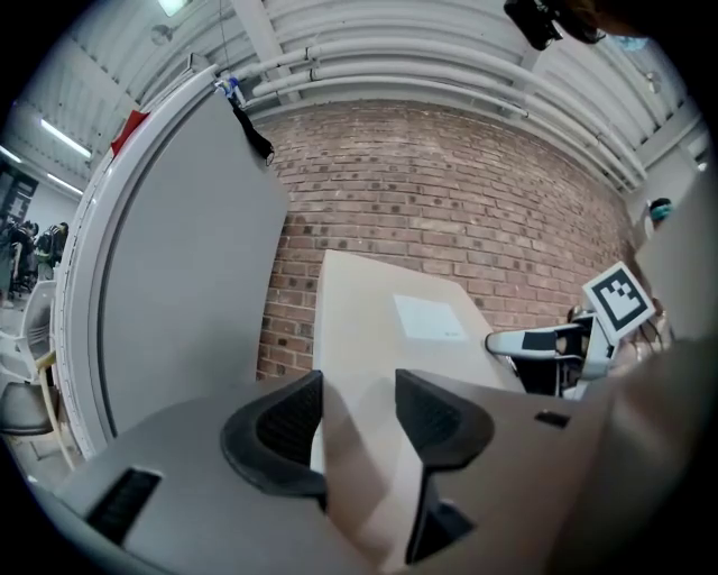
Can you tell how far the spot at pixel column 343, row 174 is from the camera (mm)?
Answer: Around 739 mm
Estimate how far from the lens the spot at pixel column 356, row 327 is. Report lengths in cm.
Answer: Around 12.6 cm
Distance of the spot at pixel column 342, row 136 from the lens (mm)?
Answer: Around 800 mm
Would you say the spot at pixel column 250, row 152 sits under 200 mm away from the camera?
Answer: No
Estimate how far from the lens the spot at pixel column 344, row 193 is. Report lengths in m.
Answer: Around 0.716 m
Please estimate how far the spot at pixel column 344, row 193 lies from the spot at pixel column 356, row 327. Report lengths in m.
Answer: Around 0.751 m
